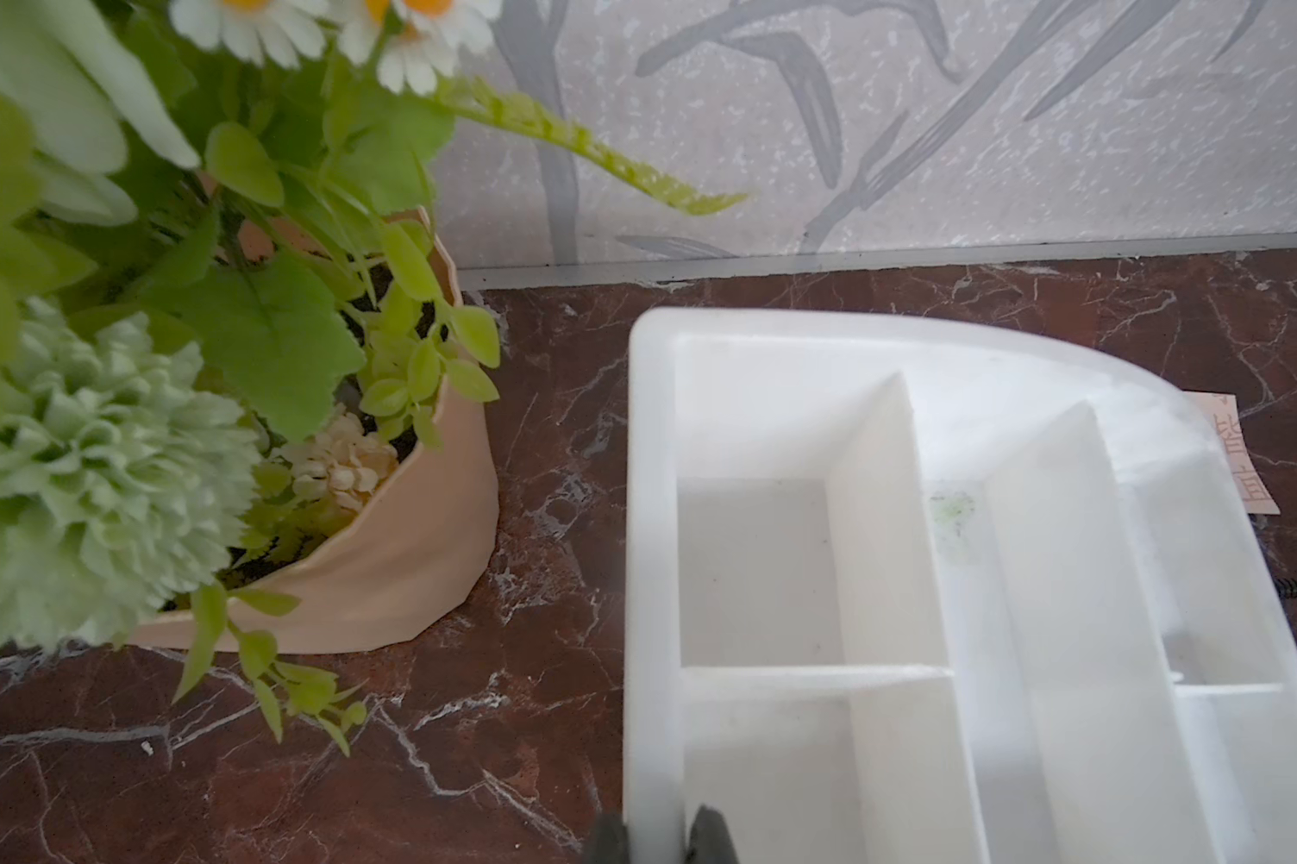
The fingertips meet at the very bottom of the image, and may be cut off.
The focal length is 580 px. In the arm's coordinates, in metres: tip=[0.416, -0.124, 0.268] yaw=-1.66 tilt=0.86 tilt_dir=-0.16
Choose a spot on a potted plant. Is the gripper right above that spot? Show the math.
Potted plant: at (167, 353)
Going straight down, the gripper lands at: (662, 842)
Offset right in the image ≈ -0.096 m
Offset up in the image ≈ 0.082 m
Image right, in the arm's axes = (cos(yaw), sin(yaw)) = (cos(-1.66), sin(-1.66)) = (-0.089, -0.996)
Image up, in the arm's axes = (-sin(yaw), cos(yaw)) = (0.996, -0.089)
Move = offset right * image right + offset up * image up = -0.096 * (-0.089, -0.996) + 0.082 * (0.996, -0.089) = (0.090, 0.088) m
New position = tip + move = (0.416, -0.124) + (0.090, 0.088) = (0.506, -0.036) m
Length of the move = sqrt(0.090^2 + 0.088^2) = 0.126 m
Lined up (within 0.02 m)? 0.126 >= 0.02, so no
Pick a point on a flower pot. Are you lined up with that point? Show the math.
Flower pot: at (391, 572)
Going straight down, the gripper lands at: (662, 842)
Offset right in the image ≈ -0.098 m
Offset up in the image ≈ 0.080 m
Image right, in the arm's axes = (cos(yaw), sin(yaw)) = (cos(-1.66), sin(-1.66)) = (-0.089, -0.996)
Image up, in the arm's axes = (-sin(yaw), cos(yaw)) = (0.996, -0.089)
Move = offset right * image right + offset up * image up = -0.098 * (-0.089, -0.996) + 0.080 * (0.996, -0.089) = (0.088, 0.090) m
New position = tip + move = (0.416, -0.124) + (0.088, 0.090) = (0.504, -0.034) m
Length of the move = sqrt(0.088^2 + 0.090^2) = 0.126 m
Lined up (within 0.02 m)? 0.126 >= 0.02, so no
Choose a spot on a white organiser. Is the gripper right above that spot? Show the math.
White organiser: at (1156, 838)
Going straight down, the gripper lands at: (662, 842)
Offset right in the image ≈ 0.116 m
Offset up in the image ≈ -0.004 m
Image right, in the arm's axes = (cos(yaw), sin(yaw)) = (cos(-1.66), sin(-1.66)) = (-0.089, -0.996)
Image up, in the arm's axes = (-sin(yaw), cos(yaw)) = (0.996, -0.089)
Move = offset right * image right + offset up * image up = 0.116 * (-0.089, -0.996) + (-0.004) * (0.996, -0.089) = (-0.014, -0.115) m
New position = tip + move = (0.416, -0.124) + (-0.014, -0.115) = (0.402, -0.239) m
Length of the move = sqrt((-0.014)^2 + (-0.115)^2) = 0.116 m
Lined up (within 0.02 m)? 0.116 >= 0.02, so no
